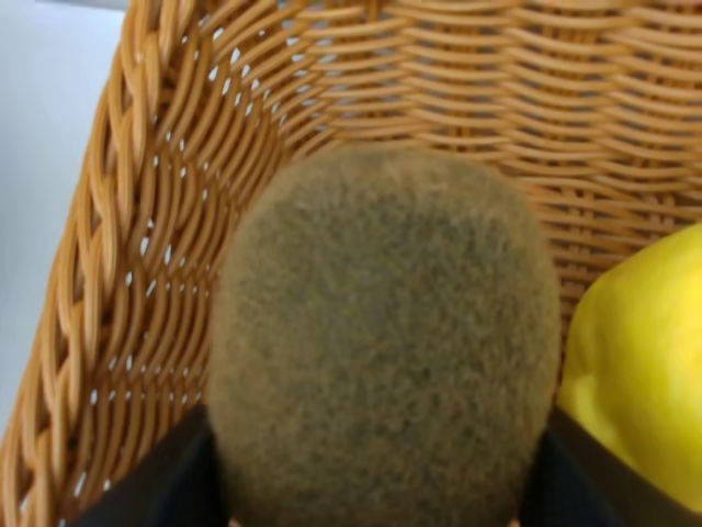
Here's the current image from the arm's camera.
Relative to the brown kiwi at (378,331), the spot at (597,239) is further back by 111 mm.
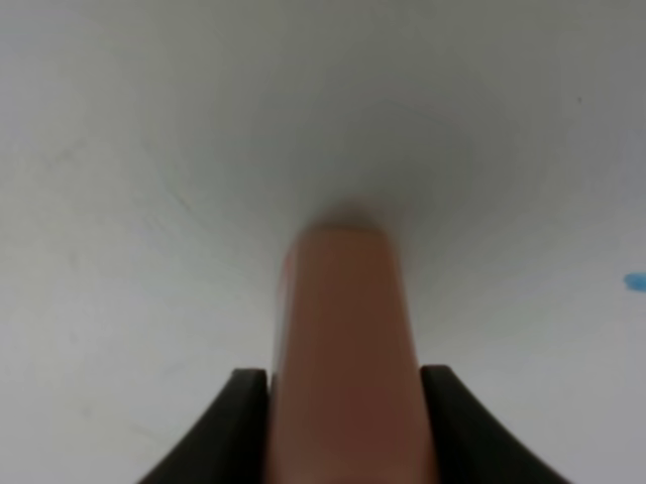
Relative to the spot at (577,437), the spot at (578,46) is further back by 32 mm.
